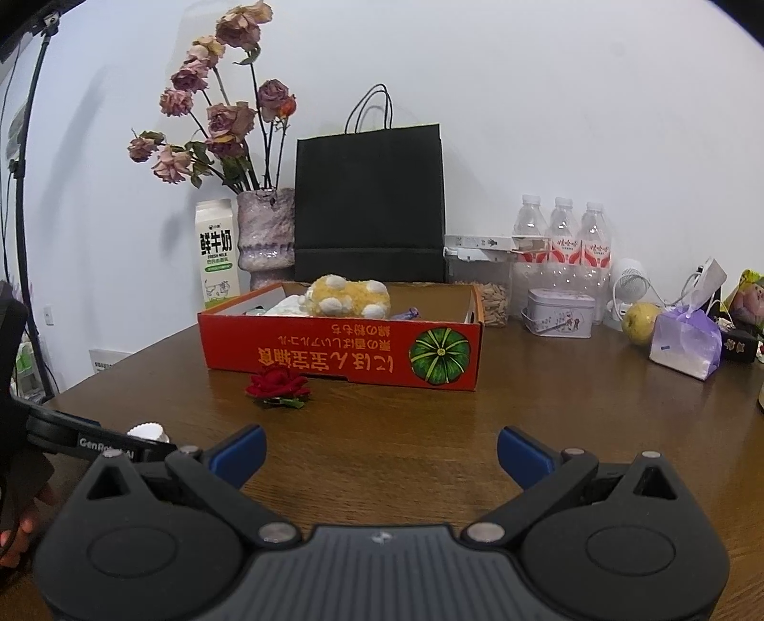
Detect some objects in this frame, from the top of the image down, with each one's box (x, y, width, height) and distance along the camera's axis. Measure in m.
red rose flower: [277, 95, 20, 24], 0.406 m
black paper bag: [295, 125, 151, 157], 0.535 m
flower vase: [237, 188, 57, 102], 0.565 m
clear plastic bottle: [509, 194, 39, 124], 0.564 m
clear plastic bottle: [545, 197, 36, 93], 0.541 m
white milk carton: [195, 199, 45, 110], 0.568 m
clear plastic bottle: [578, 202, 33, 121], 0.529 m
small white fan: [608, 258, 43, 71], 0.509 m
yellow plush toy: [299, 275, 91, 44], 0.394 m
red cardboard box: [198, 283, 286, 107], 0.335 m
white tin box: [522, 289, 73, 49], 0.499 m
yellow pear: [621, 302, 41, 44], 0.431 m
red rose flower: [246, 365, 64, 35], 0.312 m
white bottle cap: [127, 422, 43, 21], 0.239 m

